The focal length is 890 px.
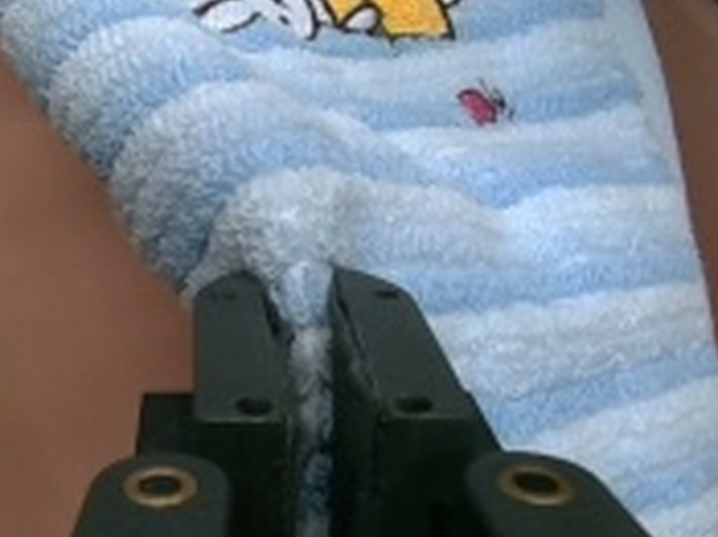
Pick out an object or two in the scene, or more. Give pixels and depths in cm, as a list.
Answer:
- towel [404, 67]: 16.5 cm

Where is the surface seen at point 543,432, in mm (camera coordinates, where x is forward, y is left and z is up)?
(131, -25, -23)

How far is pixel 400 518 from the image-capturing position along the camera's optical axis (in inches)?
3.16

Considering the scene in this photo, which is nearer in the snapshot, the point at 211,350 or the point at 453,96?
the point at 211,350

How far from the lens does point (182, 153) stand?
0.11 m

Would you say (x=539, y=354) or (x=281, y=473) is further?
(x=539, y=354)

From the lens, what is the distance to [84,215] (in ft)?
0.77

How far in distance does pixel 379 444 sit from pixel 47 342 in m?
0.15

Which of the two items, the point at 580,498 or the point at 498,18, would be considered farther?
the point at 498,18

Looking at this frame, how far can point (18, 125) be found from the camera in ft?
0.82

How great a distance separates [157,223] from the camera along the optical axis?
11.6cm

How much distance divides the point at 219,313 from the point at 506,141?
0.266ft

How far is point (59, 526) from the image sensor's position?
0.19m

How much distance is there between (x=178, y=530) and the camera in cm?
6.3

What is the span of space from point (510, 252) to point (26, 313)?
0.420 ft

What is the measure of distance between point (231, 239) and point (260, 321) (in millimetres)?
20

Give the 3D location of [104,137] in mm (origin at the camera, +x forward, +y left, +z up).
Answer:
(119, 35, 18)

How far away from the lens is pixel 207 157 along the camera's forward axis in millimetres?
113
